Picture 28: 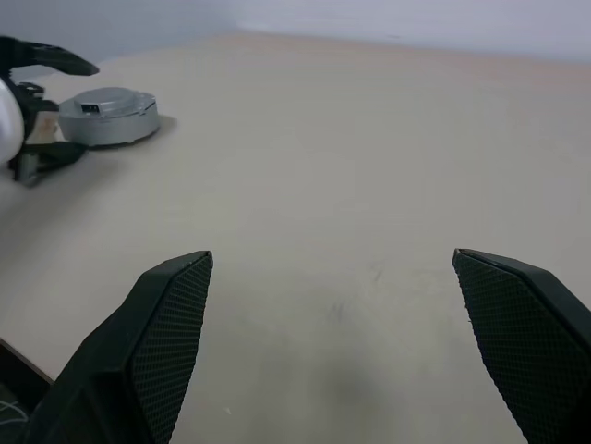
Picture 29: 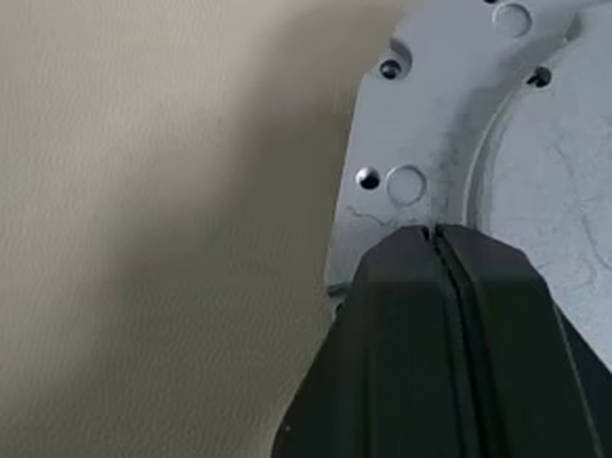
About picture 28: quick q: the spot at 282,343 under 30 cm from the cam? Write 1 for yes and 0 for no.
1
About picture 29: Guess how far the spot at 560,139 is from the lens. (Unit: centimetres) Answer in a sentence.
The spot at 560,139 sits 10.0 cm from the camera.
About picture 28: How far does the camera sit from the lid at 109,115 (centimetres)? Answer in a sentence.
The lid at 109,115 sits 32.3 cm from the camera.
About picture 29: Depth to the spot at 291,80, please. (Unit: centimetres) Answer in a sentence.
The depth at the spot at 291,80 is 13.6 cm.
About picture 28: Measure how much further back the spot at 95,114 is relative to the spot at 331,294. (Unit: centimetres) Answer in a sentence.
The extra depth of the spot at 95,114 over the spot at 331,294 is 13.9 cm.
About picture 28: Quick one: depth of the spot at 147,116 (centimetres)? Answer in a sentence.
From where the picture was taken, the spot at 147,116 is about 34.6 cm away.
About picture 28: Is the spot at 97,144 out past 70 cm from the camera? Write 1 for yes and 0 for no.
0
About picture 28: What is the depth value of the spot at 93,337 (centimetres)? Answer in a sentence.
The distance from the camera to the spot at 93,337 is 6.1 cm.
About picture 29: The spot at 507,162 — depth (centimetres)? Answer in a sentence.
The spot at 507,162 lies at roughly 10.0 cm from the camera.
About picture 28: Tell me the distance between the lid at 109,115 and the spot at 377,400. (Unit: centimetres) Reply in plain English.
Straight-line distance, the lid at 109,115 to the spot at 377,400: 31.5 cm.
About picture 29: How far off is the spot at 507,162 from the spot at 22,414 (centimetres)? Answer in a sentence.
Taking depth into account, the spot at 22,414 and the spot at 507,162 are 6.9 cm apart.
